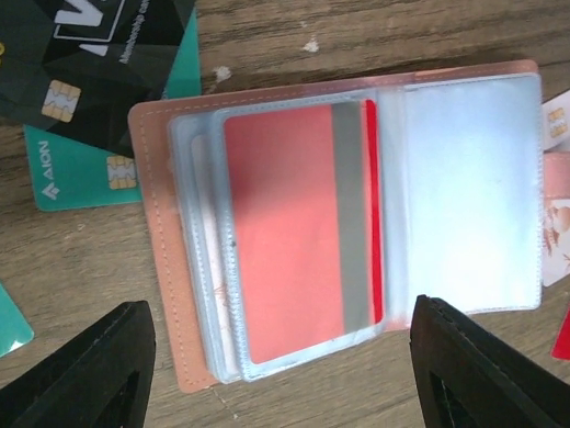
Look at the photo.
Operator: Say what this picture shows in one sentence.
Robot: A gripper's two dark fingers are over a wood-grain surface where an open card holder with clear sleeves lies among several loose cards.
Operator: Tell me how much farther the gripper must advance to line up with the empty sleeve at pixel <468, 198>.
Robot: ~0.071 m
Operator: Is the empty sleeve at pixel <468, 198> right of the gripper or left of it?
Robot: right
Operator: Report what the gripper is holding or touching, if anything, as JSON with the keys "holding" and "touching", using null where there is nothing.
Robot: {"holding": null, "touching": null}
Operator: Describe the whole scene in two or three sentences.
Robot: An open card holder with clear plastic sleeves lies on a wood-grain surface, with a red card with a grey stripe showing in its left side. Black and teal cards with chips lie at the upper left, and more cards are partly visible at the left and right edges. Two dark gripper fingers reach in from the bottom corners.
